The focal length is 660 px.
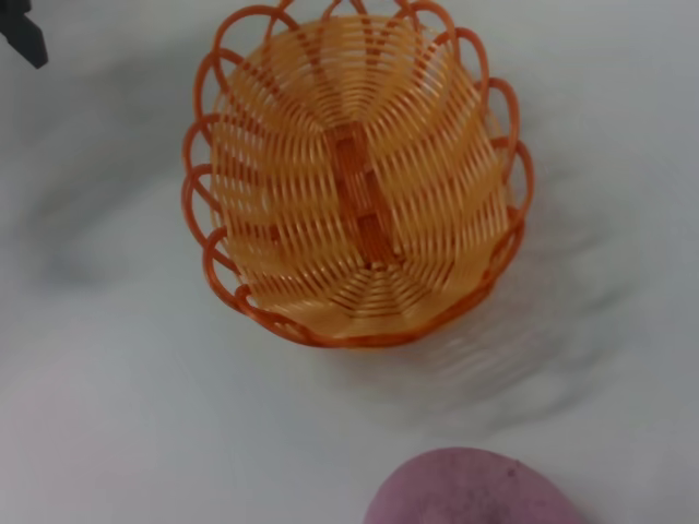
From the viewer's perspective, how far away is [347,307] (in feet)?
0.82

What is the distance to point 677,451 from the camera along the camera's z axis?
21.7cm

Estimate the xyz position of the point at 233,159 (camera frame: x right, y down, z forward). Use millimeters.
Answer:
(-51, -43, 277)

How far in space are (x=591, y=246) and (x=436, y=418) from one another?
92 millimetres

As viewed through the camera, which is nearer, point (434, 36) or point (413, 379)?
point (413, 379)

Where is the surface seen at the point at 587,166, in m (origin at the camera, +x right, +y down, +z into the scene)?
(0.096, -0.041, 0.279)

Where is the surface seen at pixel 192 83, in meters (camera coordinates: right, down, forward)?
(-0.087, -0.095, 0.352)

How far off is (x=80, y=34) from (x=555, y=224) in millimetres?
296

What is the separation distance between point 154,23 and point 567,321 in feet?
0.94

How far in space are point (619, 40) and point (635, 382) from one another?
0.546 ft

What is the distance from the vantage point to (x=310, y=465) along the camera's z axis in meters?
0.24

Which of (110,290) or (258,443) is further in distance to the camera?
(110,290)

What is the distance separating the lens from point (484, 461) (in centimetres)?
19.0

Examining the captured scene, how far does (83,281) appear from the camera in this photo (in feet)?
0.98

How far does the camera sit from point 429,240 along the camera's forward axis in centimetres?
26.0

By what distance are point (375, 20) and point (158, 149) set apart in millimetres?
124

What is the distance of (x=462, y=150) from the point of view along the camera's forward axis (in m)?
0.26

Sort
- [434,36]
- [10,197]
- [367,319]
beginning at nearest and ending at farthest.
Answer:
1. [367,319]
2. [434,36]
3. [10,197]

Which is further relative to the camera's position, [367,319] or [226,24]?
[226,24]

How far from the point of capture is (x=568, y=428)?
0.746 feet

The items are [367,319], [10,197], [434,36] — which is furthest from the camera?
[10,197]

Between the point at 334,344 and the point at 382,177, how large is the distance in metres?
0.10

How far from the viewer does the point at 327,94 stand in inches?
12.01
